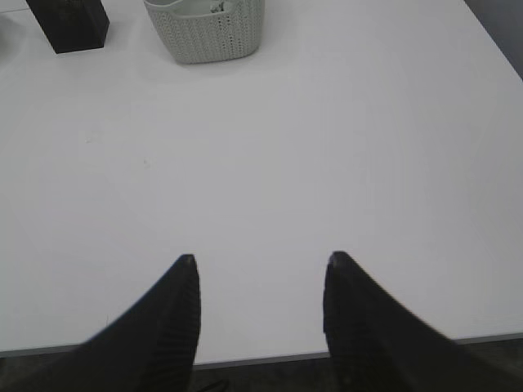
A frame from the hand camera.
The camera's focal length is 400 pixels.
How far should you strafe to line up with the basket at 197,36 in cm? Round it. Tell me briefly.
It's 7 cm to the left.
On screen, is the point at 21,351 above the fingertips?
No.
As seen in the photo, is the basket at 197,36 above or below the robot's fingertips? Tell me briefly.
In the photo, the basket at 197,36 is above the robot's fingertips.
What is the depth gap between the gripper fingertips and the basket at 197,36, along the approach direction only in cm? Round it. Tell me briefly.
About 44 cm, forward only.
